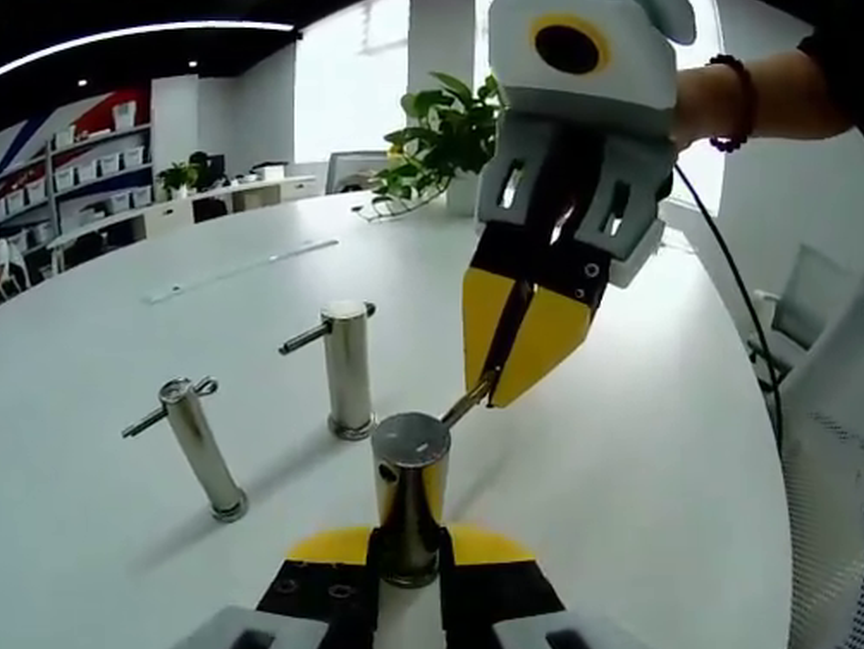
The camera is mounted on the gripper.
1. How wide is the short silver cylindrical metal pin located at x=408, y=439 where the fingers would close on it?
1.8 cm
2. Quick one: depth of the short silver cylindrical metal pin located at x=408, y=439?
9.1 cm
